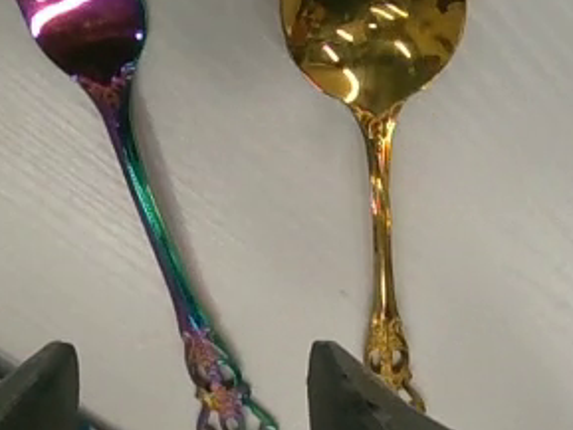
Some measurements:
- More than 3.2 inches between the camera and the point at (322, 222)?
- Yes
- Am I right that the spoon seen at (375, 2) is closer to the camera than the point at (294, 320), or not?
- Yes
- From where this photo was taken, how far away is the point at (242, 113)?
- About 17.5 centimeters
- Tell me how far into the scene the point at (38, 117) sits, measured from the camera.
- About 17.7 centimeters
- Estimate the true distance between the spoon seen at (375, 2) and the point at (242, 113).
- About 4.6 centimeters
